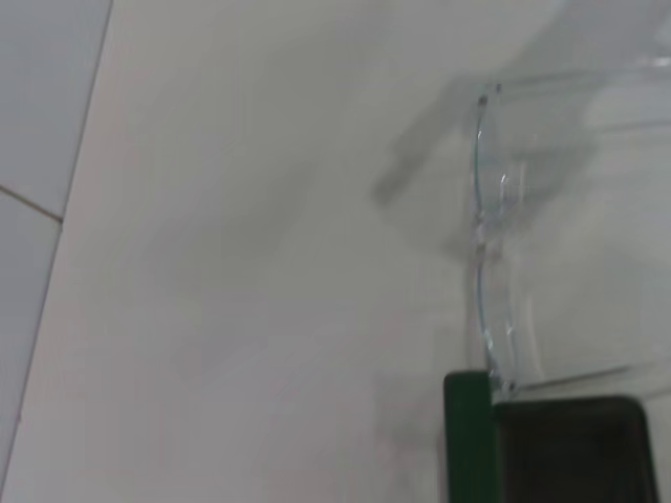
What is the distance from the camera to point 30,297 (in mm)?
434

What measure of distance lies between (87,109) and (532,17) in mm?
337

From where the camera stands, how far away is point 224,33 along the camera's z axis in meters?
0.487

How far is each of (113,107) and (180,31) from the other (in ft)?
0.264

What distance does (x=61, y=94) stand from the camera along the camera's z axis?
48.2cm

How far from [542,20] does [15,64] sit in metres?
0.347

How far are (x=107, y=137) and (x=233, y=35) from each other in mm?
126

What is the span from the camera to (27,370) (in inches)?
17.04

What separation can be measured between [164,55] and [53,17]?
0.271ft

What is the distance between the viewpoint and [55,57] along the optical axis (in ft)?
1.578

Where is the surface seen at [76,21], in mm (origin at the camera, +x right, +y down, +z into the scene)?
(-198, -183, 506)

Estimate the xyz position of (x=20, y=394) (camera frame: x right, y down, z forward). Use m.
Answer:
(-0.201, 0.092, 0.422)

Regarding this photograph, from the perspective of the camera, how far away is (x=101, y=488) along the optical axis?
0.383 metres

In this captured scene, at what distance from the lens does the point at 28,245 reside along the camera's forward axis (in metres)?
0.438

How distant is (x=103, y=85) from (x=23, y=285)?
0.186 meters

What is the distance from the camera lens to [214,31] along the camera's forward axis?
492 millimetres

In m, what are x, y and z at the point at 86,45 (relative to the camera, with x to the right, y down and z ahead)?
(-0.192, -0.166, 0.512)

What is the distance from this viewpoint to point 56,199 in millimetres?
465
